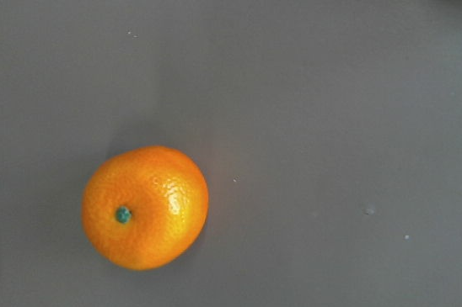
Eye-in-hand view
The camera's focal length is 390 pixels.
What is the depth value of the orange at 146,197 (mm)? Roughly 216 millimeters
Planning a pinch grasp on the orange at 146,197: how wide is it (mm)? Roughly 72 millimeters
